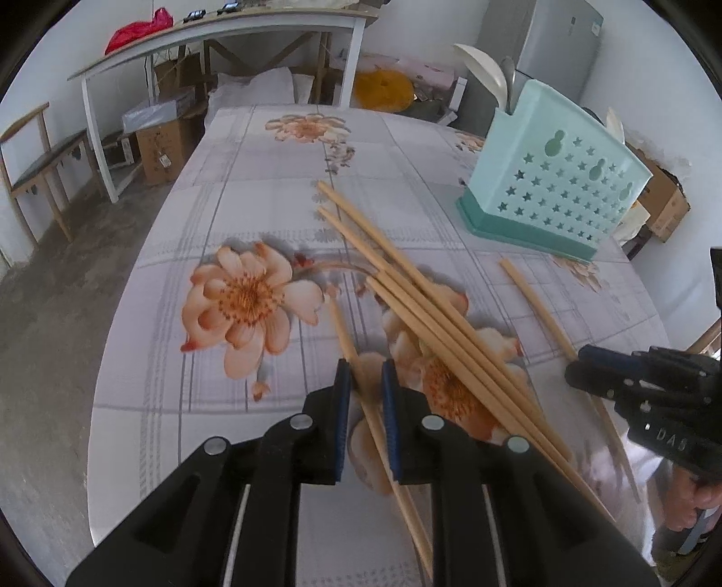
1. Please determine whether the spot at pixel (342, 262) is closer to the camera than the flowered worktop seen at (280, 190). (Y/N)
Y
2. What's farther from the viewpoint: the spot at pixel (446, 216) or the spot at pixel (180, 115)?
spot at pixel (180, 115)
3. Along the viewing direction, how far away is the spot at pixel (203, 296), in centimeters? Number only.
13.9
4. Where along the depth axis is the spot at pixel (534, 241), counting from the camera, in centimeters? Number only.
21.9
5. Please determine how far apart the spot at pixel (203, 296) and the flowered worktop seen at (280, 190) are. Answer in centimeters. Number only.
11.7
